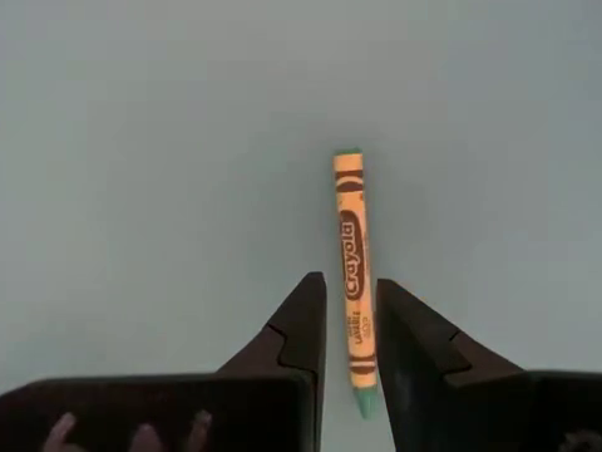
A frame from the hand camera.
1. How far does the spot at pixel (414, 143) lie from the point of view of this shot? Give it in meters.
Close to 0.135 m.
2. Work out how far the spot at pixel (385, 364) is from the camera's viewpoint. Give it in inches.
I'd estimate 3.4 in.
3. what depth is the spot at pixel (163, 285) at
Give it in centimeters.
It's about 14.3 cm away.
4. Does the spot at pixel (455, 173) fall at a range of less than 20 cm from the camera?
yes
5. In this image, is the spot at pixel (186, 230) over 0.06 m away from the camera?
yes
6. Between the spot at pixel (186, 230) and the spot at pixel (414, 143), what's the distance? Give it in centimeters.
It's about 8.3 cm.
